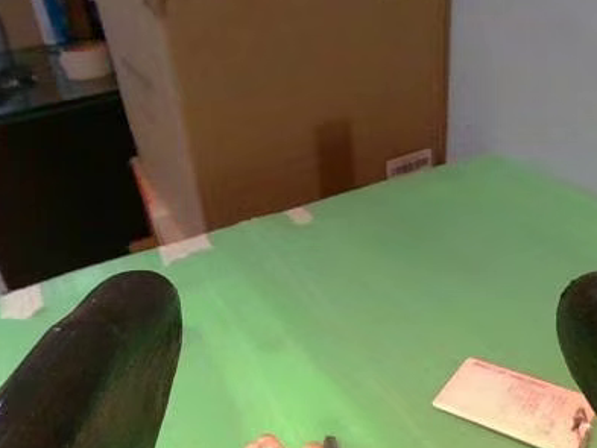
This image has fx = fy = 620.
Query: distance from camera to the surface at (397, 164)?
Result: 74.4 centimetres.
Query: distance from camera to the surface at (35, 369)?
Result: 6.9 centimetres.
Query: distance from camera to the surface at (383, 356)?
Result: 40.3 centimetres.
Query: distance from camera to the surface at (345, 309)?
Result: 45.6 centimetres.
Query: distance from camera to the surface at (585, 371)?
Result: 9.0 centimetres.
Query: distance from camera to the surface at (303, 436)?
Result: 34.9 centimetres.
